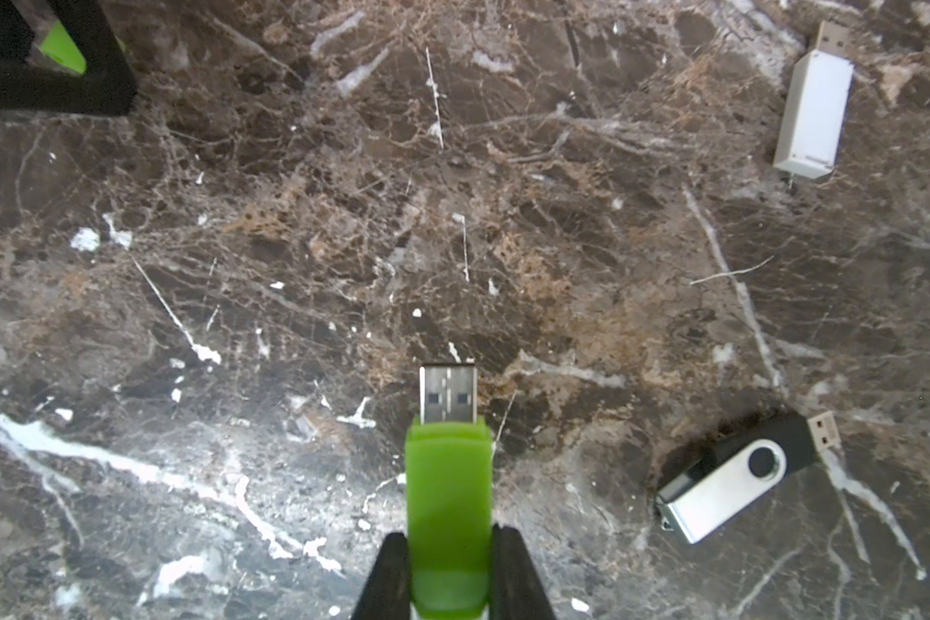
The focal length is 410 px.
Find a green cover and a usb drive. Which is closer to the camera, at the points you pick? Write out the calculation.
Green cover: pixel (448, 448), depth ≈ 8.6 cm
Usb drive: pixel (747, 464), depth ≈ 15.0 cm
Depths: 8.6 < 15.0
Answer: green cover
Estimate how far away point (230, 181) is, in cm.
15.0
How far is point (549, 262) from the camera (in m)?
0.156
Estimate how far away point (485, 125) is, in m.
0.155
